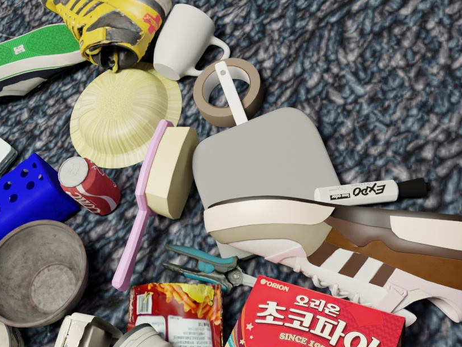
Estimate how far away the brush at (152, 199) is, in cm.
65.9
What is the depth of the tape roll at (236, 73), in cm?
72.0
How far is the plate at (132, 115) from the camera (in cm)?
77.4
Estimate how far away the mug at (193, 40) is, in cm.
75.5
